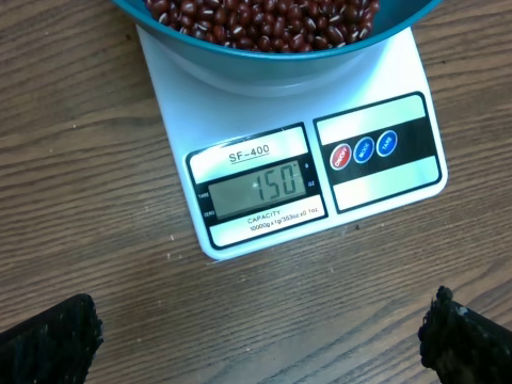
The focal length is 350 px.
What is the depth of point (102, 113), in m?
0.206
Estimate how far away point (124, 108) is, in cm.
20.7
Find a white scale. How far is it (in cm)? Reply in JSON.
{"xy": [306, 156], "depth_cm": 19.6}
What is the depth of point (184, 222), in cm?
20.7
